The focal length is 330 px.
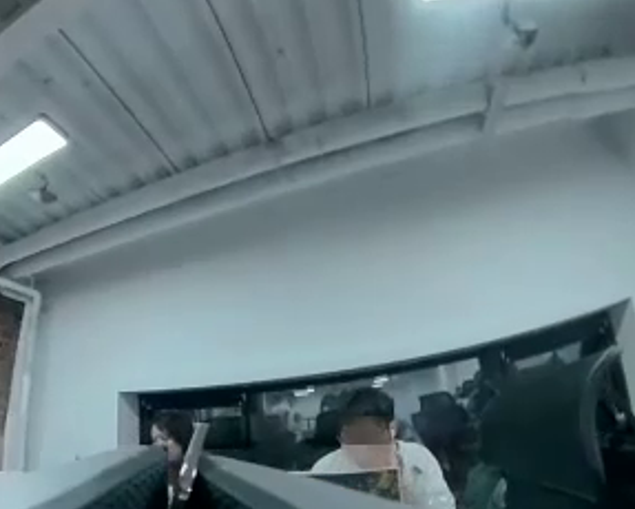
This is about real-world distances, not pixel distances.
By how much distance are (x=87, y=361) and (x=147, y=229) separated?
1.231 metres

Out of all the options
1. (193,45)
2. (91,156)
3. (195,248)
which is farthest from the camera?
(195,248)

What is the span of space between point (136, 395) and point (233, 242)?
1.344 meters

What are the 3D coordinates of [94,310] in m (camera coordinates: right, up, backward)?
(-1.780, -0.467, -2.265)

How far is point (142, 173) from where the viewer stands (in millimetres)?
2165

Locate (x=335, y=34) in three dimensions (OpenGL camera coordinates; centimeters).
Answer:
(16.9, 118.7, -173.6)

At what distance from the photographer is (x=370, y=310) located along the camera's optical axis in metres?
2.103

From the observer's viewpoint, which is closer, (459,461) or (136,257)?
(459,461)

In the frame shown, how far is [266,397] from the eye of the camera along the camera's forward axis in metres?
2.049

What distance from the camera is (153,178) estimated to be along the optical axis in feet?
7.379

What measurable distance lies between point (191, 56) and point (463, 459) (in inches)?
108.31

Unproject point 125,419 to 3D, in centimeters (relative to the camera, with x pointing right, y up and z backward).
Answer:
(-128.1, -120.0, -192.3)

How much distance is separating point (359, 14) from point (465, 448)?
2457 millimetres

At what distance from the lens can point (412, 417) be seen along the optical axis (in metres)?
1.979

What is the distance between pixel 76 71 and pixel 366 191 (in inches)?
76.86

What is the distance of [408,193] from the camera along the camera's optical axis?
7.681 feet

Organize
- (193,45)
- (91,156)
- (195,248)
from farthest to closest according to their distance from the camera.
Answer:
1. (195,248)
2. (91,156)
3. (193,45)

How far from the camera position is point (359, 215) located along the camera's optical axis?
2329 millimetres

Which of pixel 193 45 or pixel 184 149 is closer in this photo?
pixel 193 45

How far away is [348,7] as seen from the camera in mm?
1614

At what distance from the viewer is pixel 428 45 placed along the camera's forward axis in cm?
193.7

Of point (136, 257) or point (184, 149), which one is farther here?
point (136, 257)

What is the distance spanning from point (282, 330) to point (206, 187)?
100.6cm
